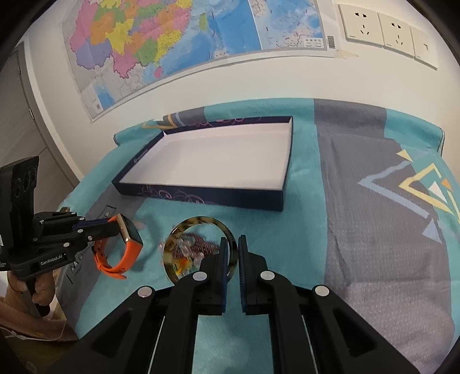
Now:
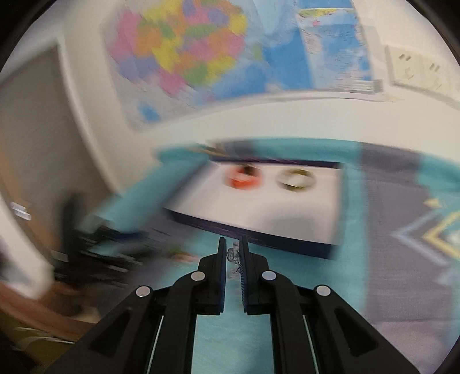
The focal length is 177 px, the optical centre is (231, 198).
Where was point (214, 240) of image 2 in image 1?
[159, 204]
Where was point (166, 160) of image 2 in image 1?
[121, 141]
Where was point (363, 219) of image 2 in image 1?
[318, 168]
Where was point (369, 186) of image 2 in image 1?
[324, 138]
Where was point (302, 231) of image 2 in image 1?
[249, 183]
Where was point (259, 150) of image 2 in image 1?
[206, 116]
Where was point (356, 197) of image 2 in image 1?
[309, 148]
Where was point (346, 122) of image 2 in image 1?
[296, 80]
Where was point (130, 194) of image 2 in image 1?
[89, 179]
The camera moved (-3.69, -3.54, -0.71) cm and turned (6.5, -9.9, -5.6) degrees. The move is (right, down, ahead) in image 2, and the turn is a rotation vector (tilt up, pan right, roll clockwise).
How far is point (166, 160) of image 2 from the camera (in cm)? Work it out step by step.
In image 1: (121, 141)
Lens distortion: too large to triangulate
Depth by eye ≈ 63.2 cm
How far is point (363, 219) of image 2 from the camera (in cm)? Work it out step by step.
In image 1: (318, 168)
Lens distortion: too large to triangulate
Depth by eye ≈ 20.6 cm
